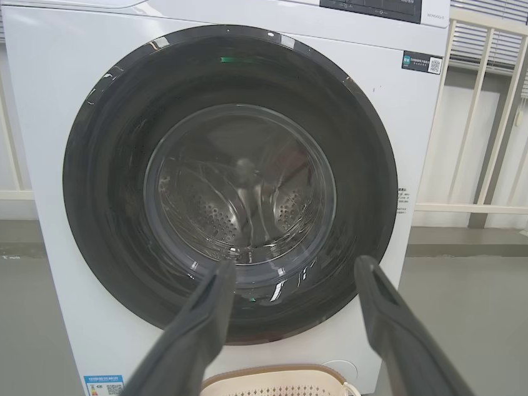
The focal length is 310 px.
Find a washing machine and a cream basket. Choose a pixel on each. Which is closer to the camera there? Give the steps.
Washing machine: at (226, 111), depth ≈ 44.6 cm
Cream basket: at (309, 390), depth ≈ 62.7 cm
Compare the depths: 44.6 < 62.7
Closer to the camera: washing machine
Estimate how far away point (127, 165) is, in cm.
43.1
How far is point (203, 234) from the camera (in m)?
0.534
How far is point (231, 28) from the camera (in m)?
0.372
